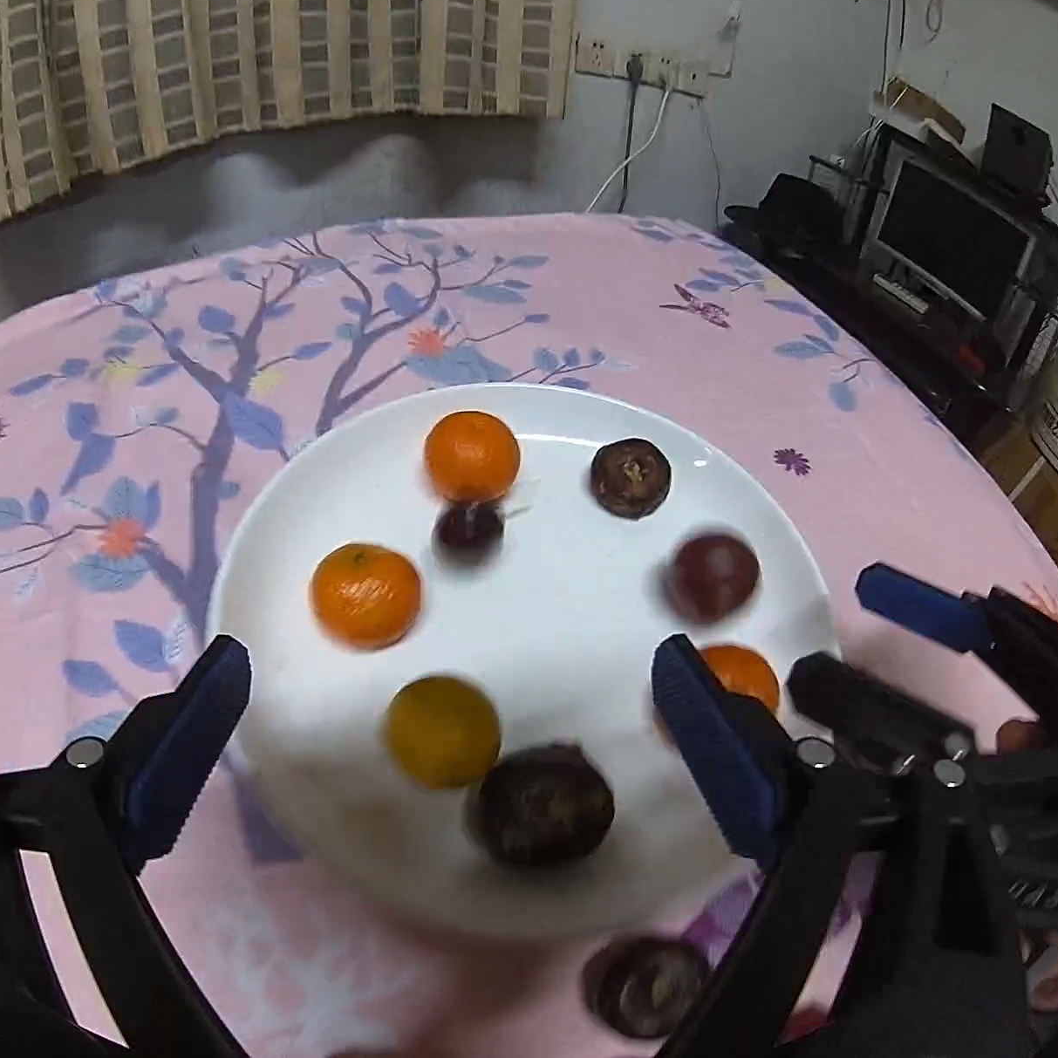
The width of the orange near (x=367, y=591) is 0.04 m.
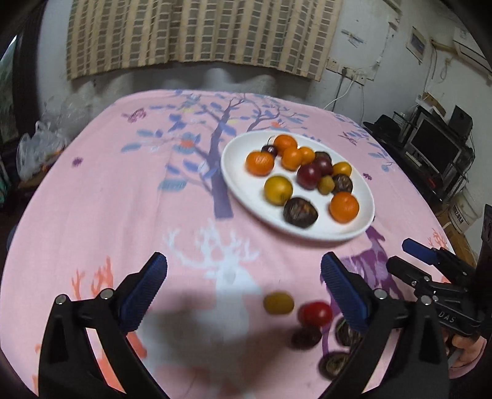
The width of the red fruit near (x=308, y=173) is 0.04 m.
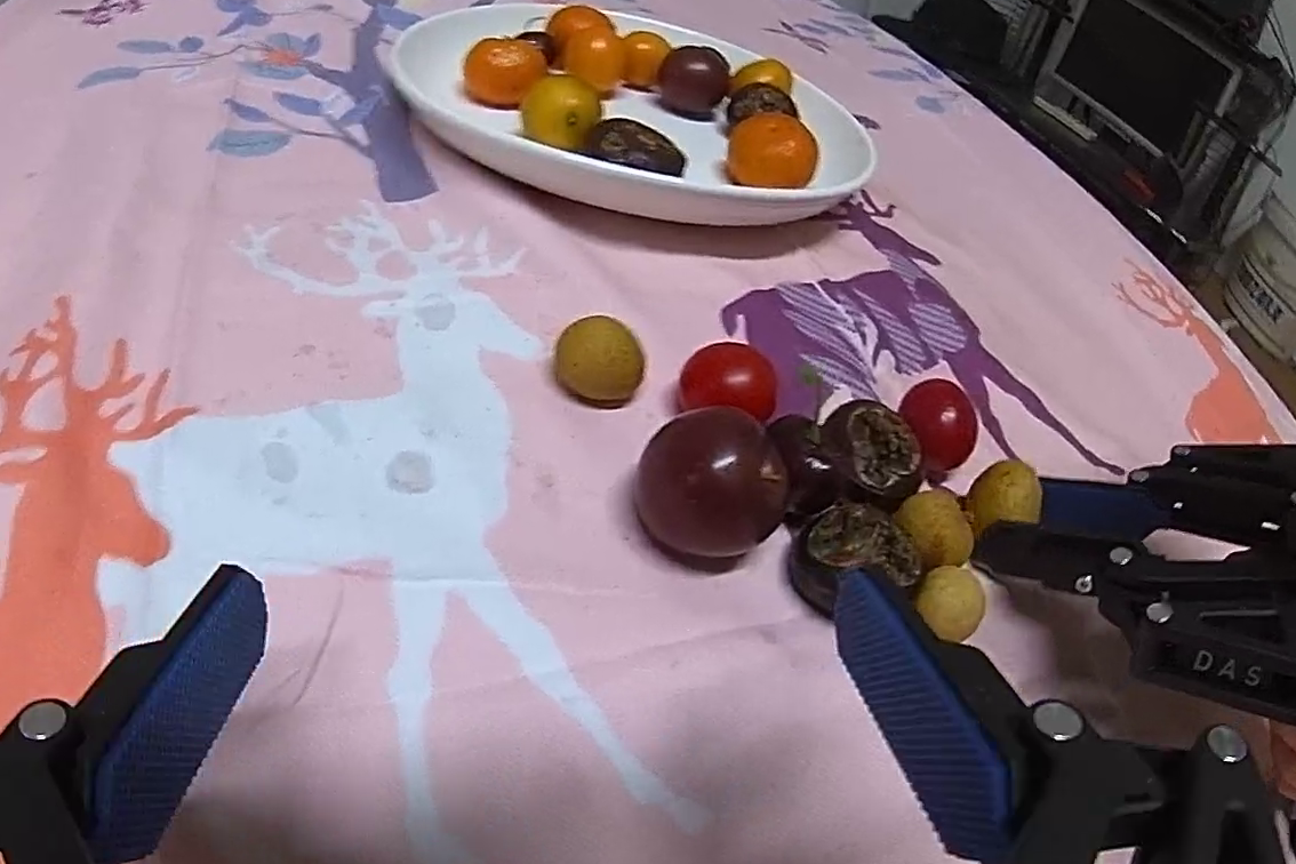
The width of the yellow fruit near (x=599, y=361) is 0.03 m.
